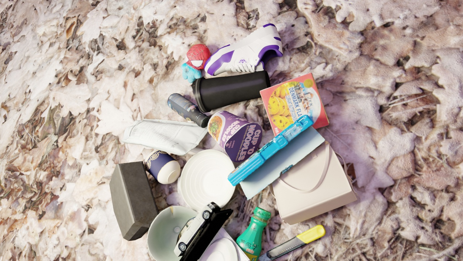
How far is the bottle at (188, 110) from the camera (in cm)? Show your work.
Endpoints: (168, 97), (207, 124)
Actual size ≈ 14.9 cm
Size in the image = √((207 − 168)² + (124 − 97)²) = 47 px
Focal length ≈ 330 px
Depth = focal length × actual size / size in the image = 330 × 14.9 / 47 = 104.6 cm
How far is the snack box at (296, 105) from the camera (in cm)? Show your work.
Endpoints: (268, 117), (321, 99)
Actual size ≈ 14.8 cm
Size in the image = √((321 − 268)² + (117 − 99)²) = 56 px
Depth = focal length × actual size / size in the image = 330 × 14.8 / 56 = 87.2 cm
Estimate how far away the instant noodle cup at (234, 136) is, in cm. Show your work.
Endpoints: (216, 112), (251, 155)
Actual size ≈ 15.4 cm
Size in the image = √((251 − 216)² + (155 − 112)²) = 55 px
Depth = focal length × actual size / size in the image = 330 × 15.4 / 55 = 92.4 cm
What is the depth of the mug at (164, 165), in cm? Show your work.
Endpoints: (149, 154), (176, 180)
Actual size ≈ 11.4 cm
Size in the image = √((176 − 149)² + (180 − 154)²) = 37 px
Depth = focal length × actual size / size in the image = 330 × 11.4 / 37 = 101.7 cm
